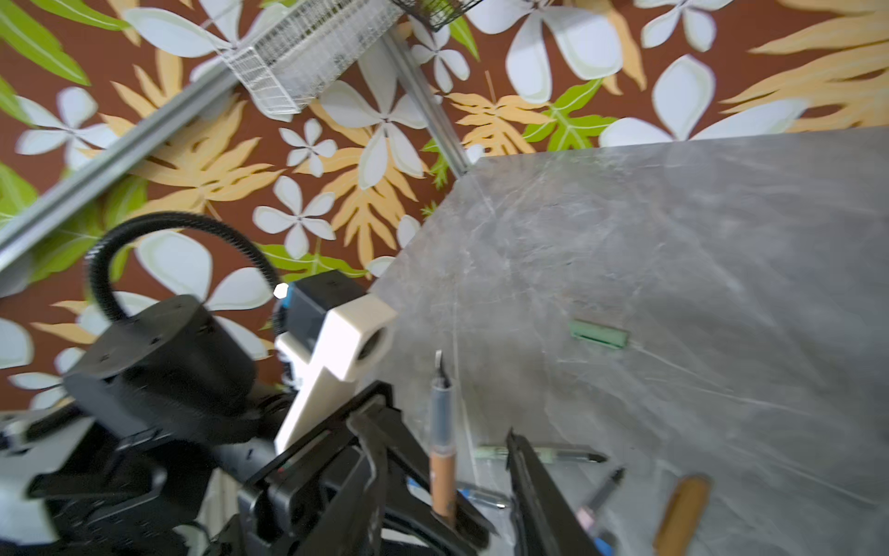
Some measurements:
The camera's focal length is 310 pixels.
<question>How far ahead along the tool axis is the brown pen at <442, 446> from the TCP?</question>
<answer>0.03 metres</answer>
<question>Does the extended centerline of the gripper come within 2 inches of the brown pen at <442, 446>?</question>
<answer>yes</answer>
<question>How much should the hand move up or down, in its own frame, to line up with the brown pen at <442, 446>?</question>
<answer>down 0.03 metres</answer>
